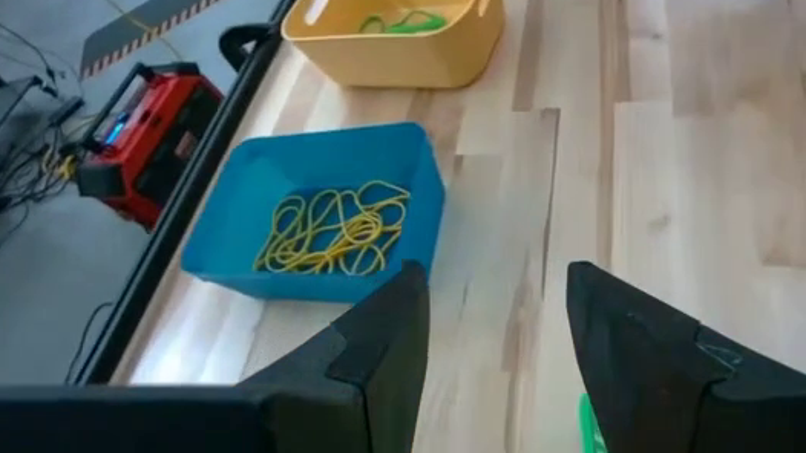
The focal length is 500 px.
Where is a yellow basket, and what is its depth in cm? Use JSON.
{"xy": [439, 58], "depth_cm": 43.4}
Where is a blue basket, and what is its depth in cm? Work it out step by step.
Position in the image: (278, 167)
Edge pixels: (302, 133), (320, 301)
Apparent size = √((320 − 302)² + (301 − 133)²) = 169 px
True size ≈ 13.8 cm
Depth = focal length × true size ÷ apparent size = 500 × 13.8 ÷ 169 = 40.8 cm
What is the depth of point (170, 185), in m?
1.60
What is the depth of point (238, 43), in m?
0.61
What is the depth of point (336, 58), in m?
0.47
